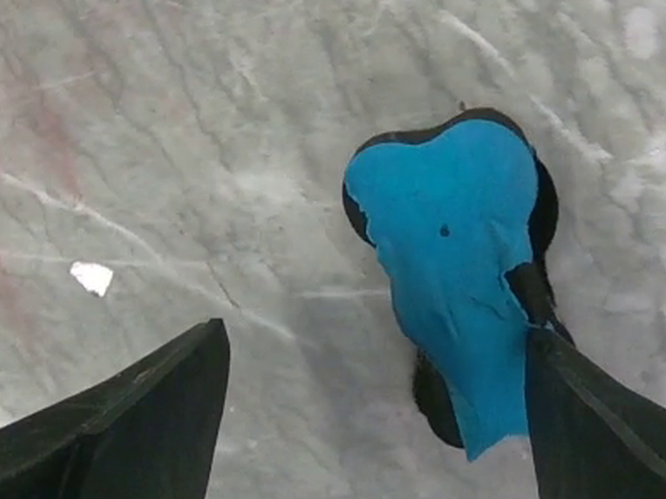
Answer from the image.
[INFO] point 259,373 depth: 19 centimetres
[INFO] range to point 421,423: 19 centimetres
[INFO] point 457,494 depth estimate: 20 centimetres
[INFO] range to point 428,435: 19 centimetres
[INFO] 3D distance between point 428,435 and point 365,34: 10 centimetres
[INFO] point 539,331 z distance from camera: 14 centimetres
[INFO] point 17,195 camera distance: 17 centimetres
